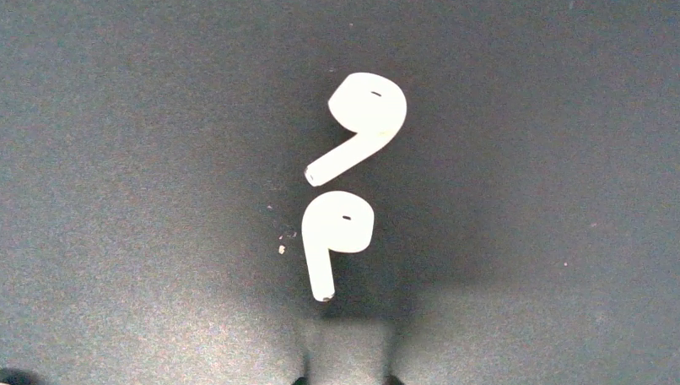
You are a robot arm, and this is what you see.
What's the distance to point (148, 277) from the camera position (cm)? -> 10.4 cm
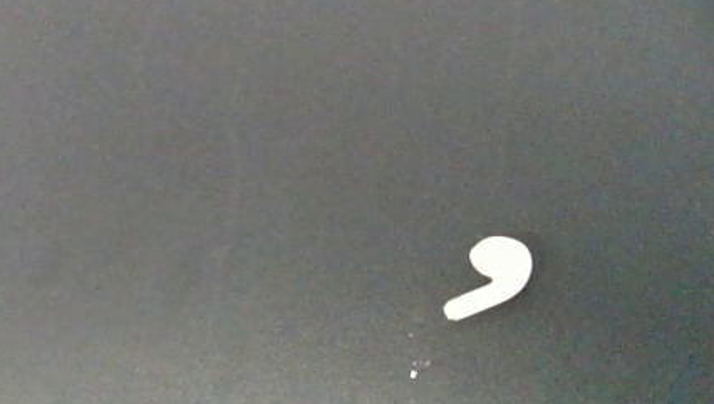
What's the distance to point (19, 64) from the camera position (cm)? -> 35.1 cm
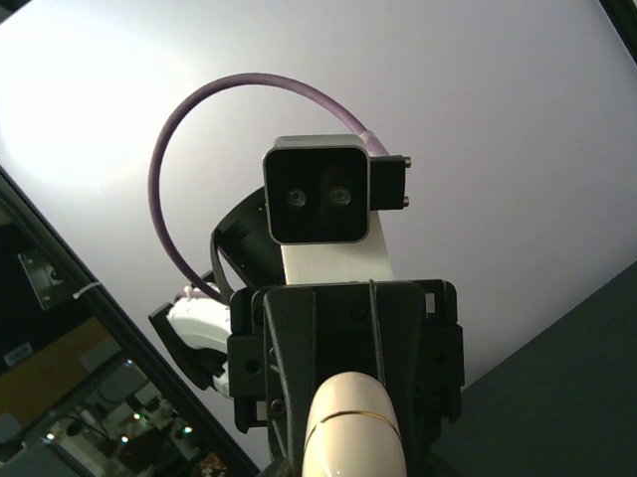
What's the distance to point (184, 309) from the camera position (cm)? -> 46.5 cm
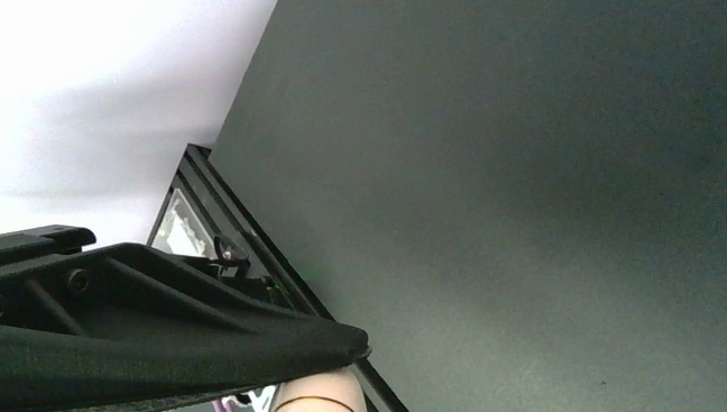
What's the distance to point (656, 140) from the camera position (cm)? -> 27.2 cm
